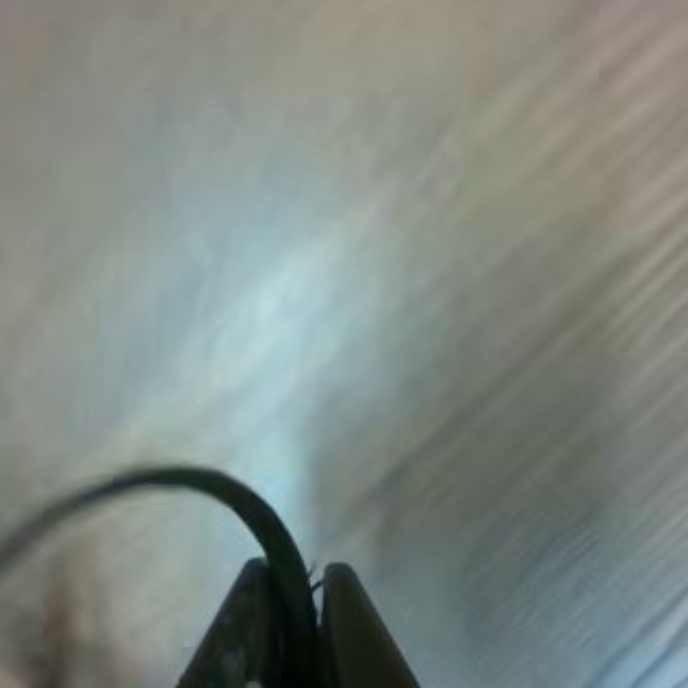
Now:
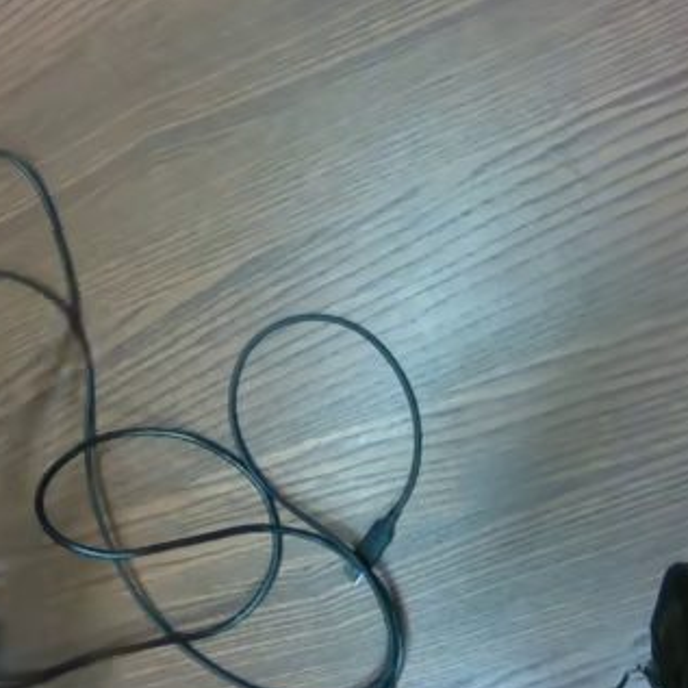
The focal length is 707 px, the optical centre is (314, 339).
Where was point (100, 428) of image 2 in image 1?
out of view
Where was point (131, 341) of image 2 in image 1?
out of view
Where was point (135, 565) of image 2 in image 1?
out of view
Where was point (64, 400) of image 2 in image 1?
out of view
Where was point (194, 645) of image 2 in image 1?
out of view
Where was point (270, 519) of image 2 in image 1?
out of view
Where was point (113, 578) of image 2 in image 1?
out of view
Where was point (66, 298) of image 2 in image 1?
out of view
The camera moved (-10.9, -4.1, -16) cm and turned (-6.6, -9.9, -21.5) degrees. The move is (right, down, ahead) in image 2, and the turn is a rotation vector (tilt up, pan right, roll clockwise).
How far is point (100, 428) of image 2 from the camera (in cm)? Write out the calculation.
Same point in image 1: out of view, so can't triangulate
Depth: about 47.3 cm
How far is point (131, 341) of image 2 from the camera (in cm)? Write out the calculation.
Same point in image 1: out of view, so can't triangulate
Depth: about 46.8 cm
